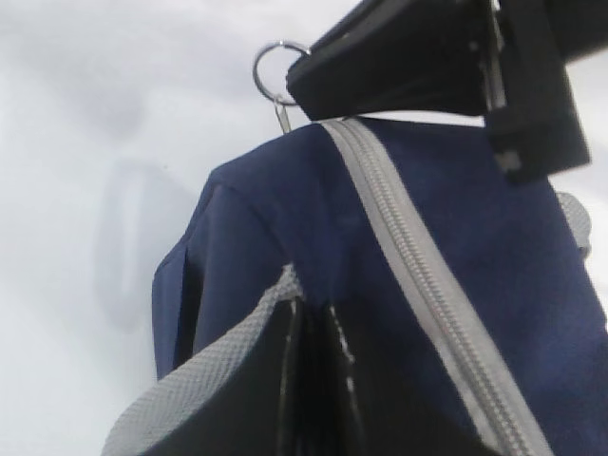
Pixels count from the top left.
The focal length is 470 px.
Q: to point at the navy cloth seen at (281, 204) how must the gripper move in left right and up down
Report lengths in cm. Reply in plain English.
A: Needs 0.9 centimetres left and 3.3 centimetres up to point at the navy cloth seen at (281, 204).
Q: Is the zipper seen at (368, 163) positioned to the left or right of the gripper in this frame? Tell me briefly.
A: It's right for the zipper seen at (368, 163).
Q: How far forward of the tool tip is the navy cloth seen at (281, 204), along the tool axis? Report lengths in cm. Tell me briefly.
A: Roughly 1.9 centimetres ahead of the tips.
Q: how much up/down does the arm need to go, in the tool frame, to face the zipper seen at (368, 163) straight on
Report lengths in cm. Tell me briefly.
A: Around 4.3 centimetres up, I think.
